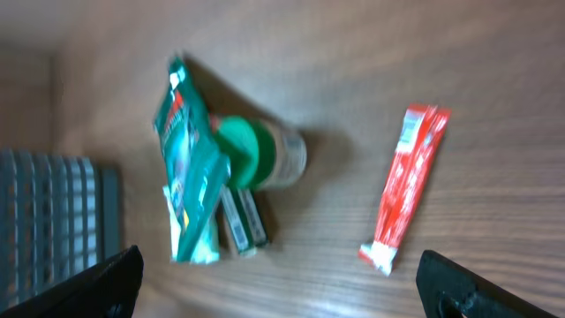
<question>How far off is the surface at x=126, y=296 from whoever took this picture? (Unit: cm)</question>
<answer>8.6 cm</answer>
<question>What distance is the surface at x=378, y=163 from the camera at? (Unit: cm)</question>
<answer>26.7 cm</answer>
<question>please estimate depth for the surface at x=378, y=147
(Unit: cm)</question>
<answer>26.7 cm</answer>
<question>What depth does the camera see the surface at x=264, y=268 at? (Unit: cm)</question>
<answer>34.5 cm</answer>
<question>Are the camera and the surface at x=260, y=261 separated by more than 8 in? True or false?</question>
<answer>True</answer>
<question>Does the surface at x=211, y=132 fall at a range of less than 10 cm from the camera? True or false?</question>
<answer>False</answer>
